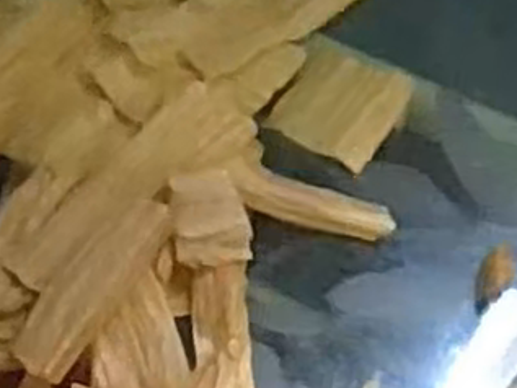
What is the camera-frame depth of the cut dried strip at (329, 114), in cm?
43.5
